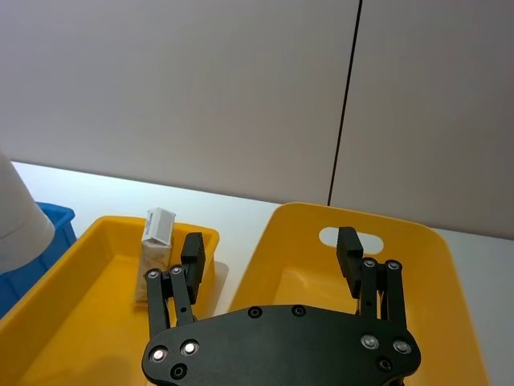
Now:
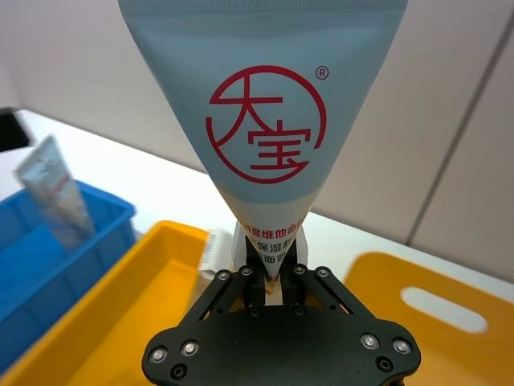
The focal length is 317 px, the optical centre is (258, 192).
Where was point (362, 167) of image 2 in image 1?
[275, 147]
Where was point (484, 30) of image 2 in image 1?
[337, 24]
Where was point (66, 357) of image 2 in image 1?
[19, 349]
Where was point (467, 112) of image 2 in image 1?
[341, 87]
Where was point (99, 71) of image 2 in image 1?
[16, 96]
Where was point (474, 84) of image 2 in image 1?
[340, 64]
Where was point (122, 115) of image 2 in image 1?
[46, 137]
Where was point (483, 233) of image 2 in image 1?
[378, 185]
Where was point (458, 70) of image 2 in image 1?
[327, 55]
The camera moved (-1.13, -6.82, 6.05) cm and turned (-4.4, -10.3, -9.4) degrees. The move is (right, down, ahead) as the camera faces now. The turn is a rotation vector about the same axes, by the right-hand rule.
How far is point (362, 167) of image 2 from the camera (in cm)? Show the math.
In image 1: (275, 147)
Lens distortion: small
With the camera's turn undone = (275, 147) rotated by (4.4, 10.3, 9.4) degrees = (343, 129)
Parallax in y = 129 - 167 = -38 px
Pixels from centre = 129 - 192 = -63 px
Depth = (focal length · move down - pixels from centre · move ahead) / parallax = (317 · (-6.82) - (-63) · 6.05) / (-38) = (-2161.94 - (-381.15)) / (-38) = -1780.79 / (-38) = 46.9 cm
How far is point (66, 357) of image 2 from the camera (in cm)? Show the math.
In image 1: (19, 349)
Lens distortion: small
With the camera's turn undone = (19, 349) rotated by (4.4, 10.3, 9.4) degrees = (87, 274)
Parallax in y = 274 - 357 = -83 px
Pixels from centre = 274 - 192 = 82 px
Depth = (focal length · move down - pixels from centre · move ahead) / parallax = (317 · (-6.82) - 82 · 6.05) / (-83) = (-2161.94 - 496.1) / (-83) = -2658.04 / (-83) = 32.0 cm
